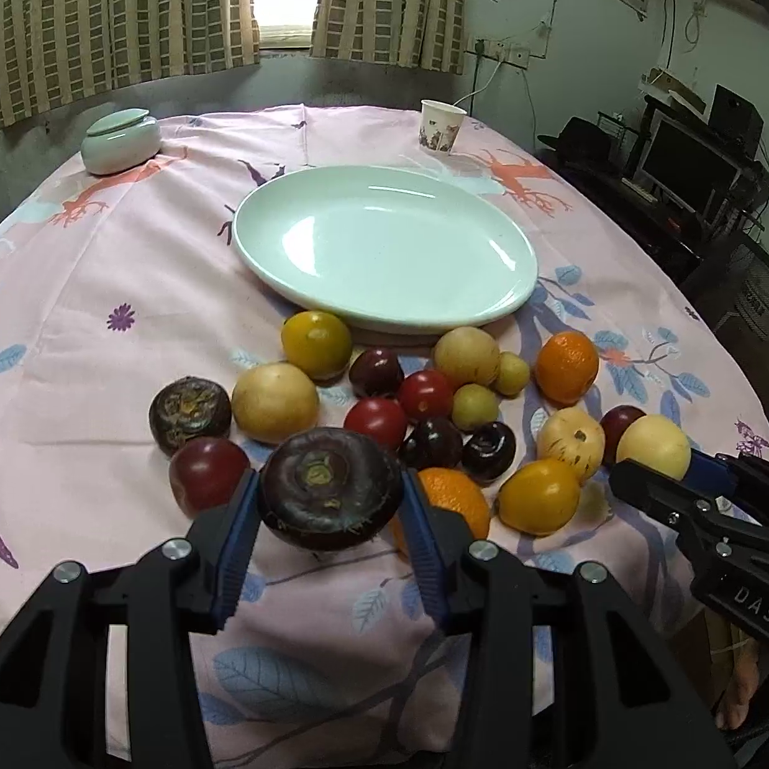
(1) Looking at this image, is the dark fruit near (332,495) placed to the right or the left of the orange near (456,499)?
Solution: left
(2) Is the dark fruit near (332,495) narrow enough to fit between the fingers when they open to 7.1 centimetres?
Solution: yes
